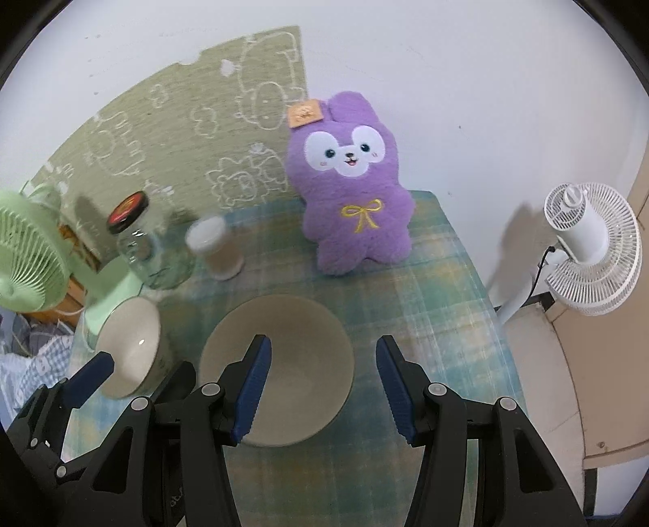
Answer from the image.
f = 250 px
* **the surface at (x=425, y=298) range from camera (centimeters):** 26.4
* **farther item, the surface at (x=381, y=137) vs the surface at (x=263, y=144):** surface at (x=263, y=144)
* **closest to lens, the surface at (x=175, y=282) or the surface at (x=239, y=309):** surface at (x=239, y=309)
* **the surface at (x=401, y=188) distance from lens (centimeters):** 26.6
